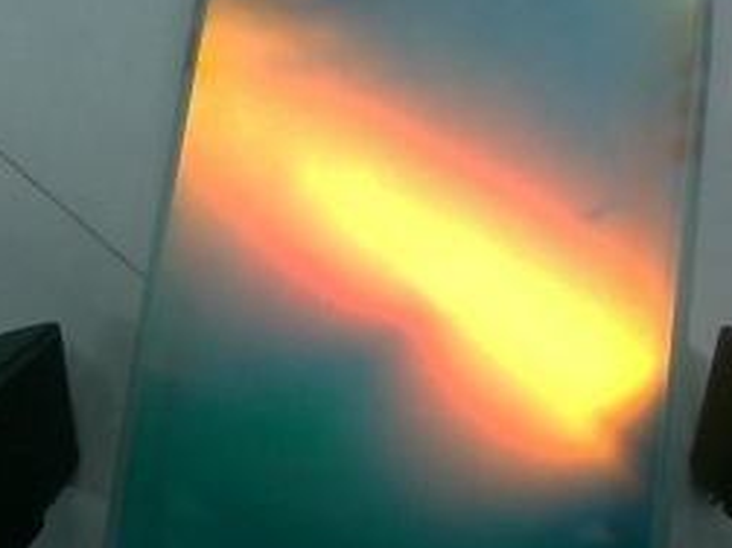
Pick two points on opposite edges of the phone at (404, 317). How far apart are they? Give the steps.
True size ≈ 8.0 cm
Edge pixels: (146, 295), (672, 340)
Apparent size = √((672 - 146)² + (340 - 295)²) = 528 px
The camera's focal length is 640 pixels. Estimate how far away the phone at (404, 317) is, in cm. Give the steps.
Distance from the camera = focal length × true size / apparent size = 640 × 8.0 / 528 = 9.7 cm
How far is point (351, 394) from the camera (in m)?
0.086
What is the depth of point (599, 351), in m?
0.095
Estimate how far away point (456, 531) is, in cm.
8.4
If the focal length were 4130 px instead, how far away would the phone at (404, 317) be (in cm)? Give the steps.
Distance from the camera = focal length × true size / apparent size = 4130 × 8.0 / 528 = 62.6 cm
